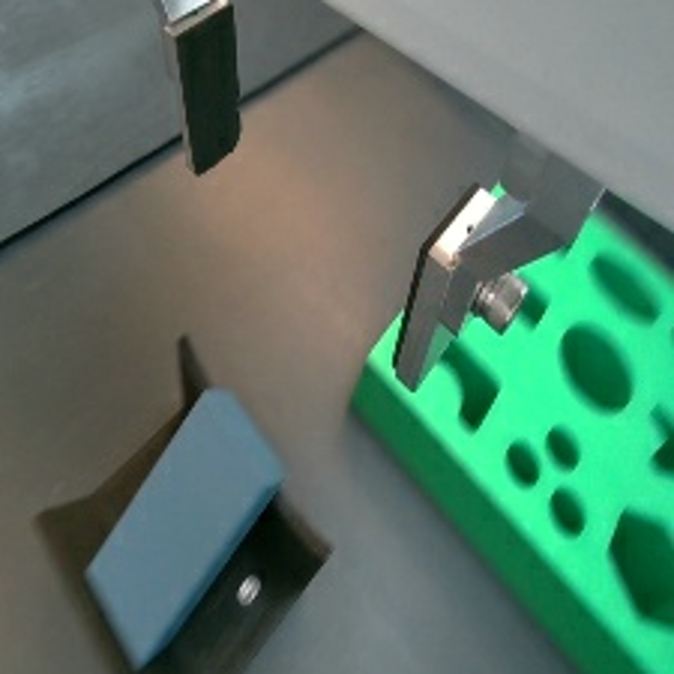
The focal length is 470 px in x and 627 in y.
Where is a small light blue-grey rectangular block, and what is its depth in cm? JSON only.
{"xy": [217, 474], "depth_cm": 22.9}
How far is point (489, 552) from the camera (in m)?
0.305
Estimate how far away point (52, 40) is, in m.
0.361
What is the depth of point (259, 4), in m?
0.459
